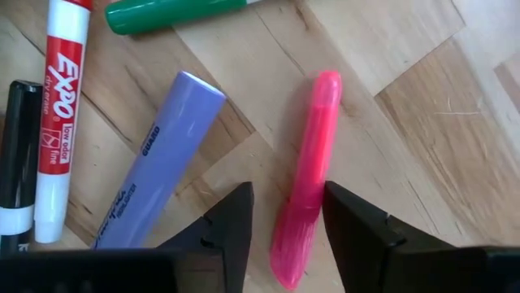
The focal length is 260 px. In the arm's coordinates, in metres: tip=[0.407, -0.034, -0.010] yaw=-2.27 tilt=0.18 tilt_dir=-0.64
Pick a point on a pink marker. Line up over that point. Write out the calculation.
Pink marker: at (313, 155)
Going straight down, the gripper lands at: (290, 192)
Error right in the picture ≈ 0.008 m
Error up in the picture ≈ 0.017 m
Picture right, in the arm's axes = (cos(yaw), sin(yaw)) = (cos(-2.27), sin(-2.27)) = (-0.644, -0.765)
Picture up, in the arm's axes = (-sin(yaw), cos(yaw)) = (0.765, -0.644)
Move = error right * picture right + error up * picture up = 0.008 * (-0.644, -0.765) + 0.017 * (0.765, -0.644) = (0.008, -0.017) m
Target = tip + move = (0.407, -0.034) + (0.008, -0.017) = (0.415, -0.051) m
Length of the move = sqrt(0.008^2 + (-0.017)^2) = 0.019 m
Lined up before the move (within 0.02 m)? 0.019 < 0.02, so yes
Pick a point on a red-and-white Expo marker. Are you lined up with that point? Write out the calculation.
Red-and-white Expo marker: at (59, 106)
Going straight down, the gripper lands at: (290, 192)
Error right in the picture ≈ -0.082 m
Error up in the picture ≈ 0.035 m
Picture right, in the arm's axes = (cos(yaw), sin(yaw)) = (cos(-2.27), sin(-2.27)) = (-0.644, -0.765)
Picture up, in the arm's axes = (-sin(yaw), cos(yaw)) = (0.765, -0.644)
Move = error right * picture right + error up * picture up = -0.082 * (-0.644, -0.765) + 0.035 * (0.765, -0.644) = (0.080, 0.040) m
Target = tip + move = (0.407, -0.034) + (0.080, 0.040) = (0.487, 0.006) m
Length of the move = sqrt(0.080^2 + 0.040^2) = 0.089 m
Lined up (within 0.02 m)? 0.089 >= 0.02, so no
